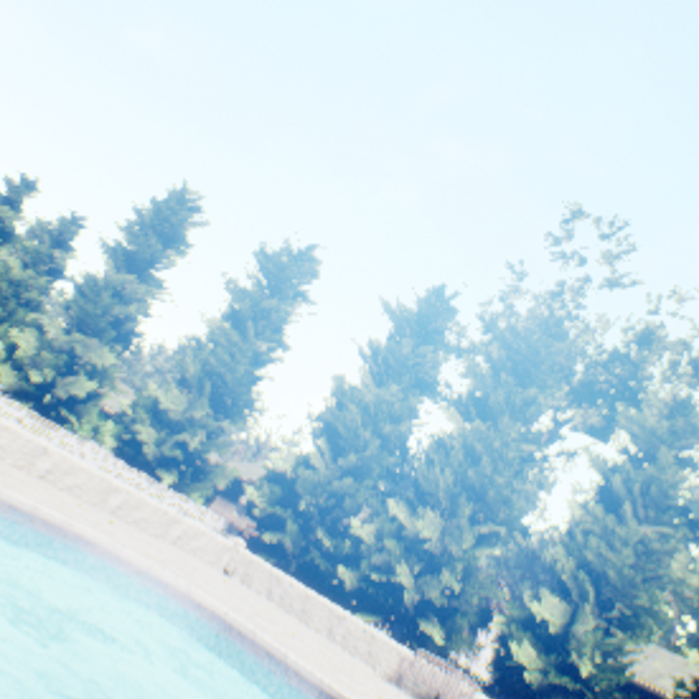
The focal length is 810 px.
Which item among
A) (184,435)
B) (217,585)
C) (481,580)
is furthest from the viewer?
(184,435)

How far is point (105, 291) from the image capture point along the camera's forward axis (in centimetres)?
3836

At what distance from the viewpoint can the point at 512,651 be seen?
2361 cm

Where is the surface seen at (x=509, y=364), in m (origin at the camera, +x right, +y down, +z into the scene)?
(5.36, 0.38, 26.70)

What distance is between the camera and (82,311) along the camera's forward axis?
1491 inches

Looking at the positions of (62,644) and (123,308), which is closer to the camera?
(62,644)

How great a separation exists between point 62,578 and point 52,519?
3.98ft

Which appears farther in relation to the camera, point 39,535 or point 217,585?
point 217,585

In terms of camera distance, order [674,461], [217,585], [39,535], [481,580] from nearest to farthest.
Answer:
[39,535] < [217,585] < [674,461] < [481,580]

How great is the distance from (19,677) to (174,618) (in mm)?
2686

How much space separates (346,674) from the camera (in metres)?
17.6

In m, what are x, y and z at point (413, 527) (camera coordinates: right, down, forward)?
(2.07, 5.23, 25.78)

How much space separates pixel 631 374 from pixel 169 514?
23482 millimetres

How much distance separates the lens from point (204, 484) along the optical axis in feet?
104

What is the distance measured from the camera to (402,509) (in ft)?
85.1

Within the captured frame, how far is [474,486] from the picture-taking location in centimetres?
2556

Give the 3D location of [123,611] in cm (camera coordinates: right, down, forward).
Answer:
(-417, 479, 1673)

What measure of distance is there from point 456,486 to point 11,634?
13902 millimetres

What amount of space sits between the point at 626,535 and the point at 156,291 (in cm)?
2555

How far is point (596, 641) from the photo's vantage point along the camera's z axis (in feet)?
72.1

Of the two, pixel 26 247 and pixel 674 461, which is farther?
pixel 26 247

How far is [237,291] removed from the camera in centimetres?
3304

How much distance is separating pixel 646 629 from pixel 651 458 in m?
4.55
